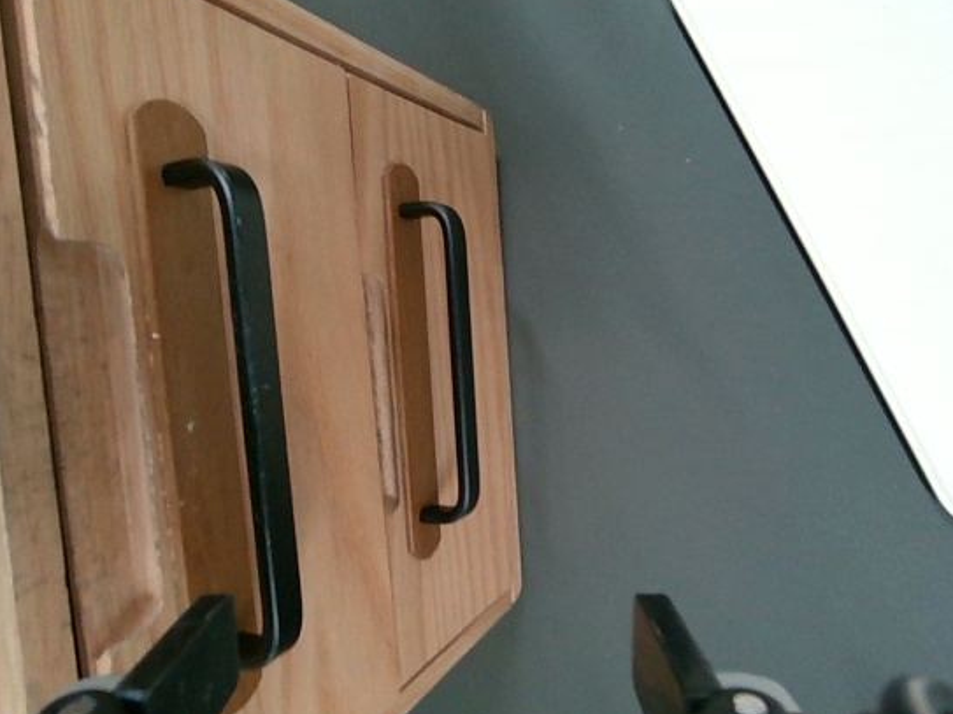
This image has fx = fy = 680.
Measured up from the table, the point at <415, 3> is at 0 centimetres.
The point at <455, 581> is 11 centimetres above the table.
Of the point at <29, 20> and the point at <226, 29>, the point at <29, 20> is higher.
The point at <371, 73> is 15 centimetres above the table.
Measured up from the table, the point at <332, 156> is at 19 centimetres.
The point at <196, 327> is 28 centimetres above the table.
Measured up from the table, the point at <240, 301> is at 29 centimetres.
